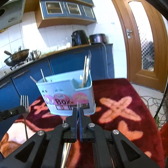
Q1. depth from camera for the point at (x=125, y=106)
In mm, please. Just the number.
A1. 257

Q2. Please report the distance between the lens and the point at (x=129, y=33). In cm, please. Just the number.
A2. 100

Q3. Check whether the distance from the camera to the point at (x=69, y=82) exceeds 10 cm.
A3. Yes

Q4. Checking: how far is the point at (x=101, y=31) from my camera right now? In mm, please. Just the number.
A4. 1362

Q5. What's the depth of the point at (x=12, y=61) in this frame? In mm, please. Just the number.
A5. 526

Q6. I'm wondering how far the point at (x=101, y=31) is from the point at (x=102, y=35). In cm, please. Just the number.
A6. 28

